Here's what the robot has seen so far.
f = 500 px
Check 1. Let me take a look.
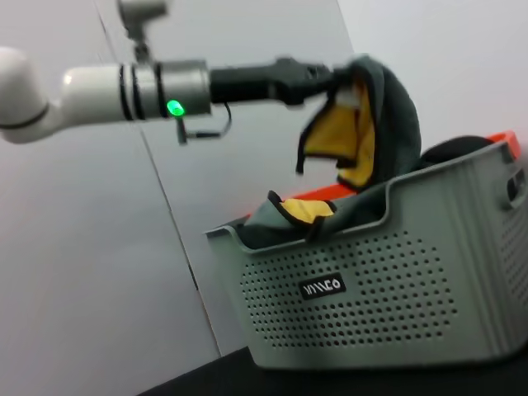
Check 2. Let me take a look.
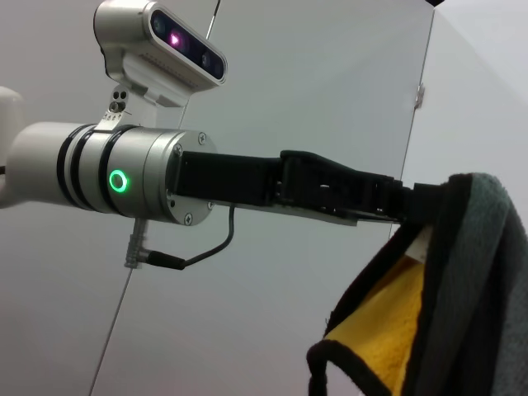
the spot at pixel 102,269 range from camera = 63 cm
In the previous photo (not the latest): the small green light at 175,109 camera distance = 44 cm
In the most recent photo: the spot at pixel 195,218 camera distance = 33 cm
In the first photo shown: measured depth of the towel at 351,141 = 51 cm
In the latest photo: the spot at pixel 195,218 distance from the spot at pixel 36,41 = 45 cm
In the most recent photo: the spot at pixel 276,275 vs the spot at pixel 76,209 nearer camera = The spot at pixel 76,209
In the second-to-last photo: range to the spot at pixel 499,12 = 65 cm
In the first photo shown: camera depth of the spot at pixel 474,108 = 72 cm
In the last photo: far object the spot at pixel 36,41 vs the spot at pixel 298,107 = The spot at pixel 298,107
